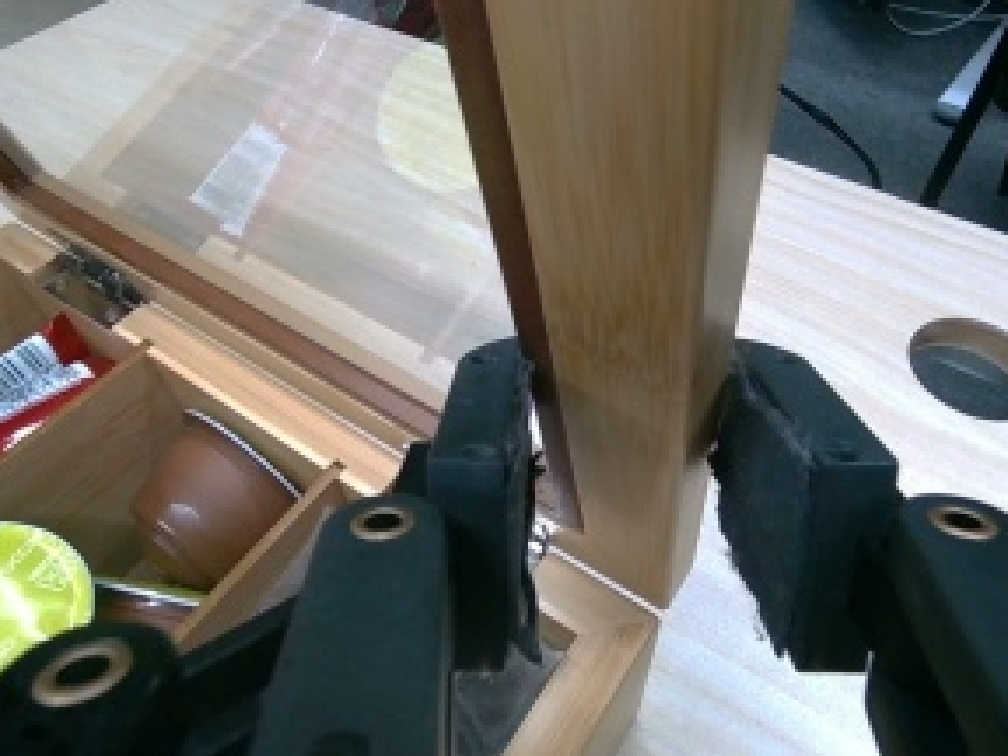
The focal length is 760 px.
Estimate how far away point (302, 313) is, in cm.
19.5
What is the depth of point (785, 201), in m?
0.35
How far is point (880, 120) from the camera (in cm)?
147.4
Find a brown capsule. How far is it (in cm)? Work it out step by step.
Location: (204, 502)
Edges: (144, 558), (250, 447)
Size in pixels = √((250 - 144)² + (558 - 447)²) = 153 px
True size ≈ 4.0 cm
Distance = focal length × true size / size in pixels = 760 × 4.0 / 153 = 19.9 cm
